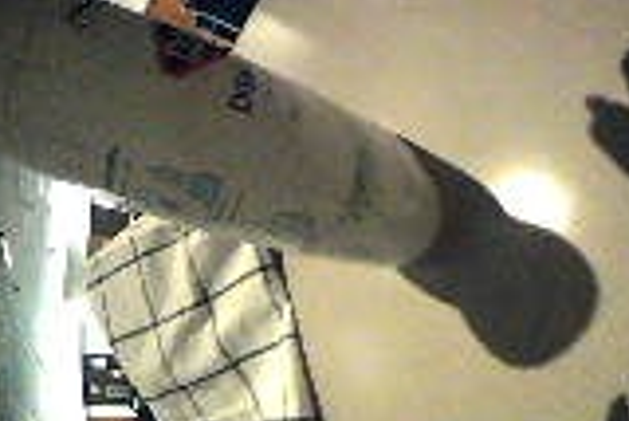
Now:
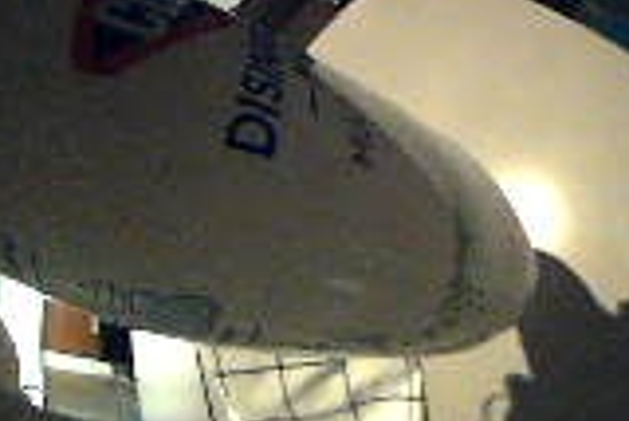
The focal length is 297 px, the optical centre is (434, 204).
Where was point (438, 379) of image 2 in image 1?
[306, 306]
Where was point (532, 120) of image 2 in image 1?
[356, 5]
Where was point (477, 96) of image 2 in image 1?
[318, 20]
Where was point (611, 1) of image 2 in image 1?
out of view
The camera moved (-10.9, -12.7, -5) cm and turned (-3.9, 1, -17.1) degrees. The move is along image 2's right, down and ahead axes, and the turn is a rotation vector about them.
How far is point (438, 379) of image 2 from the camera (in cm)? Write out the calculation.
Same point in image 1: (306, 306)
Lens distortion: too large to triangulate
Depth ~ 23.8 cm
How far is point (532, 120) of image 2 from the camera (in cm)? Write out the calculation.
Same point in image 1: (356, 5)
Lens distortion: too large to triangulate
Depth ~ 26.7 cm
